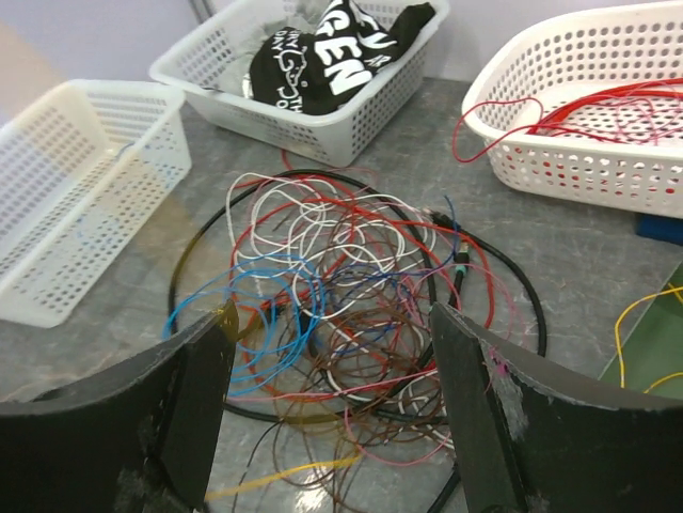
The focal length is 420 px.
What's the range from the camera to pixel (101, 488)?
65 mm
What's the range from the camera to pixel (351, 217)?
465 mm
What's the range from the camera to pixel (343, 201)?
486 mm
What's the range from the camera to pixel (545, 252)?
394 mm
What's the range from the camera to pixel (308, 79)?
464 mm
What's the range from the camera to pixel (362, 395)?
348 mm
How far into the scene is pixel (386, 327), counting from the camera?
381 mm
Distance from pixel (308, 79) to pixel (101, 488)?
463 mm
